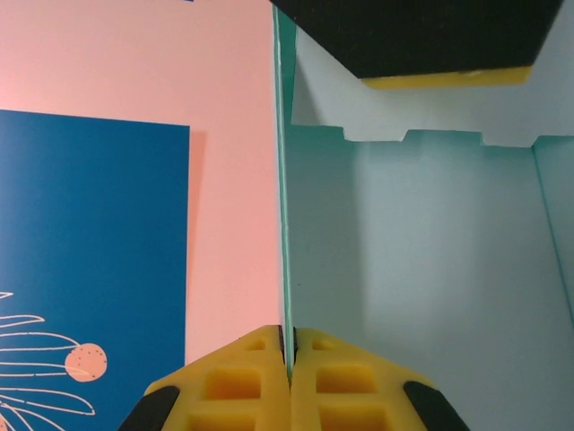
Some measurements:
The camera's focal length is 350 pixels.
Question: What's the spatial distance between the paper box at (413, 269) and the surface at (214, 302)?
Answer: 10.9 in

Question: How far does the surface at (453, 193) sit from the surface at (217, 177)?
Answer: 10.6 in

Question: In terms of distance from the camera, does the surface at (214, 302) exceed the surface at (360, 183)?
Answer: Yes

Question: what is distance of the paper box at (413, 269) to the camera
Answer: 4.7 in

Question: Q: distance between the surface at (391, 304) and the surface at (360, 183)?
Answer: 1.7 in

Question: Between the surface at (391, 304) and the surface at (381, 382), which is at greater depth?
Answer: The surface at (391, 304)

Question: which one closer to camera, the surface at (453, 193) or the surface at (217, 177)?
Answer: The surface at (453, 193)

